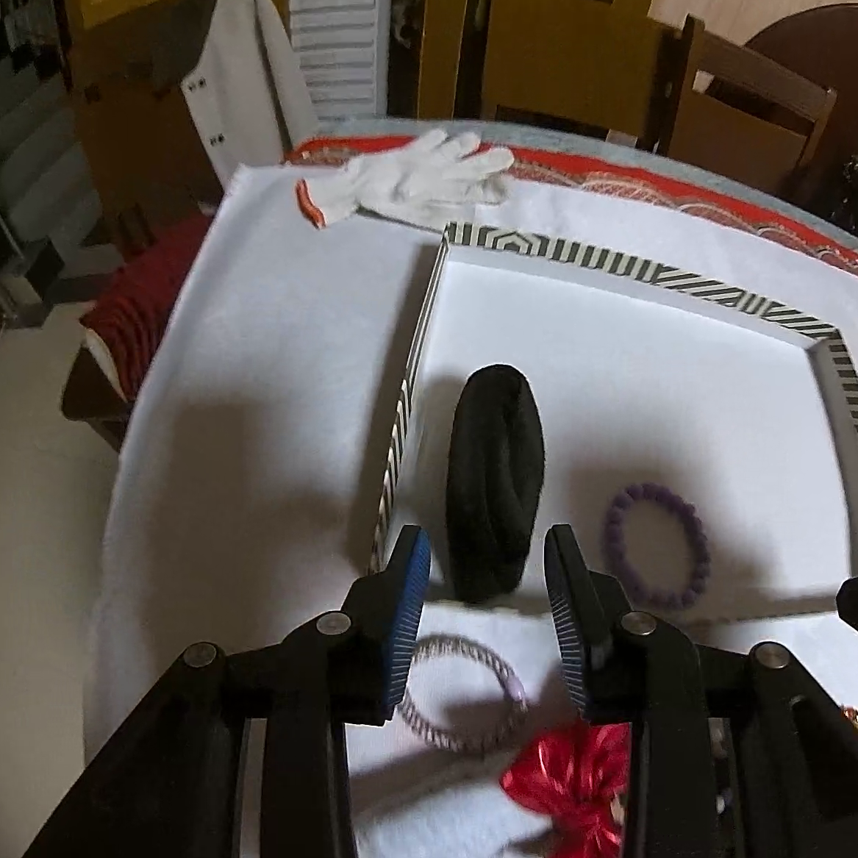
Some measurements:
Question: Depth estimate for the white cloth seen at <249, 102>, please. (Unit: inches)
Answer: Looks like 22.0 inches.

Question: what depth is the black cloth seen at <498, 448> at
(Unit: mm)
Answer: It's about 198 millimeters away.

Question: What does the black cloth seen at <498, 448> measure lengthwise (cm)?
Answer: I'd put the black cloth seen at <498, 448> at 10.3 centimeters.

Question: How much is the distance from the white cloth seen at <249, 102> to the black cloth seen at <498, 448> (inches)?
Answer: My estimate is 31.4 inches.

